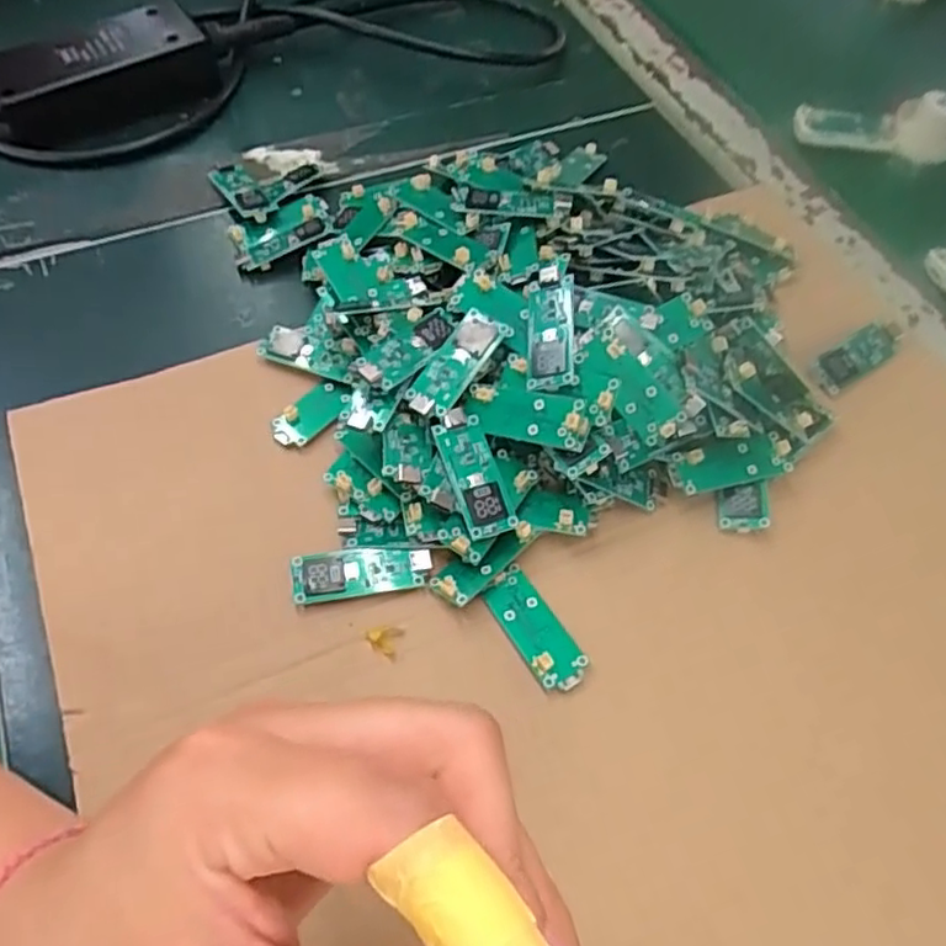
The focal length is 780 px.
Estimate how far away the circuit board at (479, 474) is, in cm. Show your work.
Edge pixels: (441, 424), (493, 537)
True size ≈ 4.7 cm
Size in the image = √((493 - 441)² + (537 - 424)²) = 124 px
Depth = focal length · true size / size in the image = 780 · 4.7 / 124 = 29.6 cm
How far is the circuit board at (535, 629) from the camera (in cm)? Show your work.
Edge pixels: (496, 582), (574, 687)
True size ≈ 4.8 cm
Size in the image = √((574 - 496)² + (687 - 582)²) = 131 px
Depth = focal length · true size / size in the image = 780 · 4.8 / 131 = 28.6 cm
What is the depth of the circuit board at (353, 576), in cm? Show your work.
Edge pixels: (291, 583), (432, 563)
True size ≈ 5.3 cm
Size in the image = √((432 - 291)² + (583 - 563)²) = 142 px
Depth = focal length · true size / size in the image = 780 · 5.3 / 142 = 29.1 cm
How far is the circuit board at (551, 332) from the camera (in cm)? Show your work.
Edge pixels: (553, 261), (556, 390)
True size ≈ 5.1 cm
Size in the image = √((556 - 553)² + (390 - 261)²) = 129 px
Depth = focal length · true size / size in the image = 780 · 5.1 / 129 = 30.8 cm
